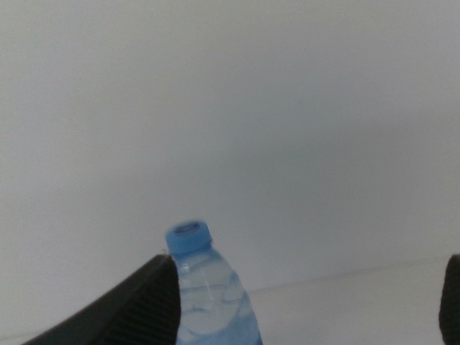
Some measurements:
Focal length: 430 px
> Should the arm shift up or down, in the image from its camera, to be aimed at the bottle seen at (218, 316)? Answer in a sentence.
The gripper should go down.
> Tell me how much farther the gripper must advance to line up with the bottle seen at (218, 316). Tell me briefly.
About 169 mm.
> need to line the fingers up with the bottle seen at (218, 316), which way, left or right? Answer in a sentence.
For the bottle seen at (218, 316), it's left.
